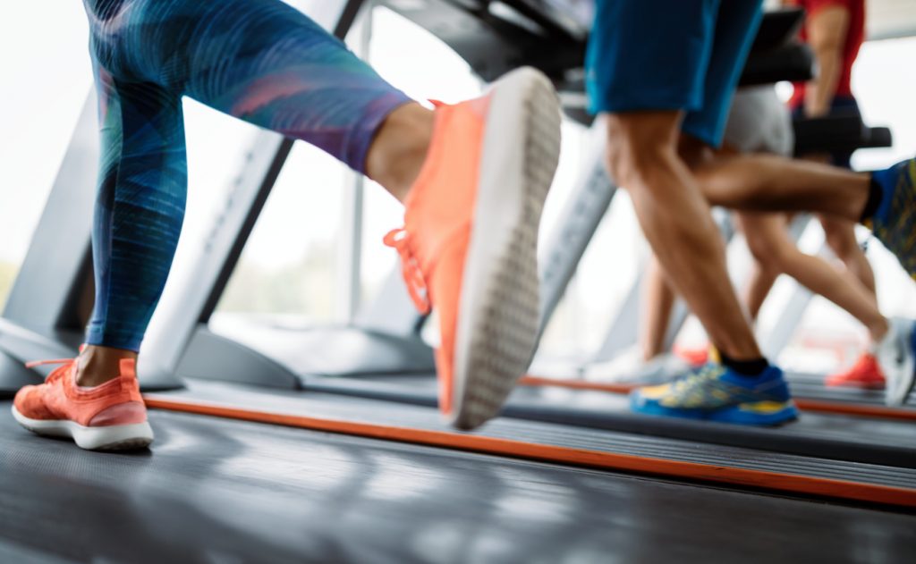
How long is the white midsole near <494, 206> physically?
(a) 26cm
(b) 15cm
a
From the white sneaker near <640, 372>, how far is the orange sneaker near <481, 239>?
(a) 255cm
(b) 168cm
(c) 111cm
b
